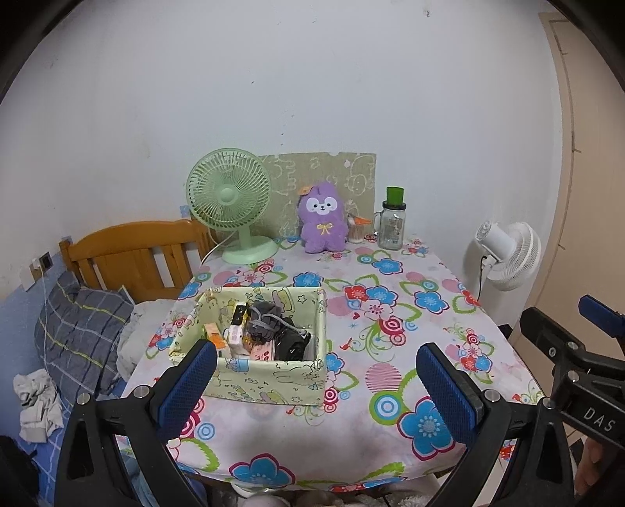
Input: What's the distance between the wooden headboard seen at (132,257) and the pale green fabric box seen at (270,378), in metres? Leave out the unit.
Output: 0.890
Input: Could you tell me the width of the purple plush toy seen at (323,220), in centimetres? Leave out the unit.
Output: 13.2
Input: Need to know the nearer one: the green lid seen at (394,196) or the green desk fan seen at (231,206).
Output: green desk fan
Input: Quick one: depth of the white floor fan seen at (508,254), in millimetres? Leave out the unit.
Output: 676
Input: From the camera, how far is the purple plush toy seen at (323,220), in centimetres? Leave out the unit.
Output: 67.9
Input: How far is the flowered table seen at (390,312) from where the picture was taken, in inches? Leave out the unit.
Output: 18.0
